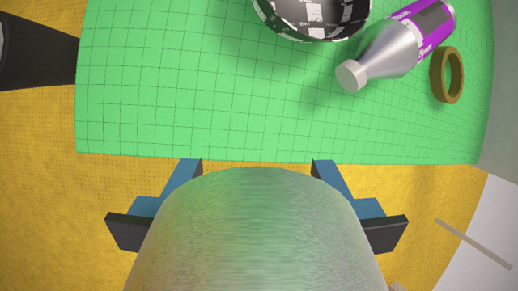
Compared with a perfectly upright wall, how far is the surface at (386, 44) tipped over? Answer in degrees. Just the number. 49
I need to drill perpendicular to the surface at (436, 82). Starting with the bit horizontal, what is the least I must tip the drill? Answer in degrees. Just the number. 0
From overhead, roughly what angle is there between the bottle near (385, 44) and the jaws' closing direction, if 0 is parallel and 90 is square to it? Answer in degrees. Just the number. 33
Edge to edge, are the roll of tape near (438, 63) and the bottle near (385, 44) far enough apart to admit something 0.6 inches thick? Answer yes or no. Yes.
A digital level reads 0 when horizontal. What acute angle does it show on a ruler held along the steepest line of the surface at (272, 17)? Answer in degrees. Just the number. 84
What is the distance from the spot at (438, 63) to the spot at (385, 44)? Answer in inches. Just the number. 6.9
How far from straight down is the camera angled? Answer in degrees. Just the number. 23
